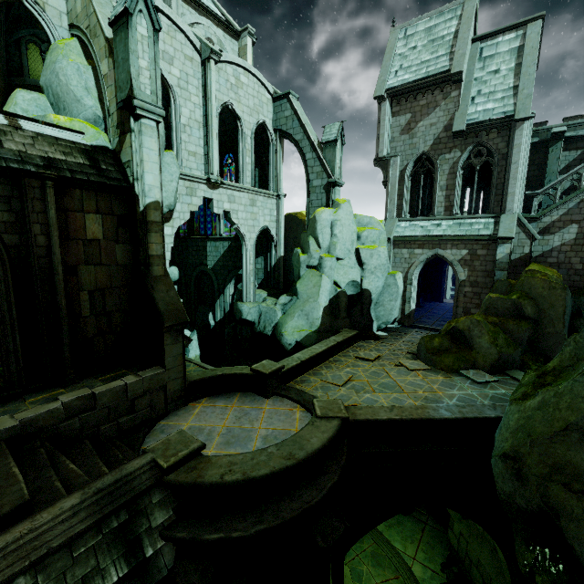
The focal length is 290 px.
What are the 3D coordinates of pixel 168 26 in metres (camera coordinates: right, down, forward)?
(-5.84, -12.56, 13.79)

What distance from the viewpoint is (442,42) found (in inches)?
744

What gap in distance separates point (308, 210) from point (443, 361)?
38.8 feet

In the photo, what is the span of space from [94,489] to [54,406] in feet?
9.84

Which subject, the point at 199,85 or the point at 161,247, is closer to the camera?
the point at 161,247

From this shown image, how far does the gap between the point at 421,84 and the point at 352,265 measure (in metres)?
12.8

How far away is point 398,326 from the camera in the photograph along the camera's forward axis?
2089cm

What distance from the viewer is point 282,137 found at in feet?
65.4

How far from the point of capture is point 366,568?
12250 millimetres

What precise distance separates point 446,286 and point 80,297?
41.2 meters

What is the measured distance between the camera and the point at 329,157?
18047mm

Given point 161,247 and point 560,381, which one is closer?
point 560,381

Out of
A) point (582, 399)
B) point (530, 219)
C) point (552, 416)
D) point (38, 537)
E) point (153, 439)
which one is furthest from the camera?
point (530, 219)

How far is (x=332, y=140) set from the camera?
1777 centimetres

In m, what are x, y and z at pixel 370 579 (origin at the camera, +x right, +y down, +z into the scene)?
(3.19, 11.65, 11.81)

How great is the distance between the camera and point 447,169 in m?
18.9

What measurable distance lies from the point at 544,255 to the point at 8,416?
24.1 metres

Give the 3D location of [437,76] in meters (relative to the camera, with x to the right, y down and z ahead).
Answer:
(9.09, -13.48, 18.23)

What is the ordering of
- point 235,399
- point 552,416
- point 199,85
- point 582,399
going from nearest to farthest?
point 582,399
point 552,416
point 235,399
point 199,85

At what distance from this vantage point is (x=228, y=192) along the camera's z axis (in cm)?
1728

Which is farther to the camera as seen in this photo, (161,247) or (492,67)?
(492,67)

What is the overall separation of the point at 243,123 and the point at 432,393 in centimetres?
1766

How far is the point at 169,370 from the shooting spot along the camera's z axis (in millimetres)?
9516
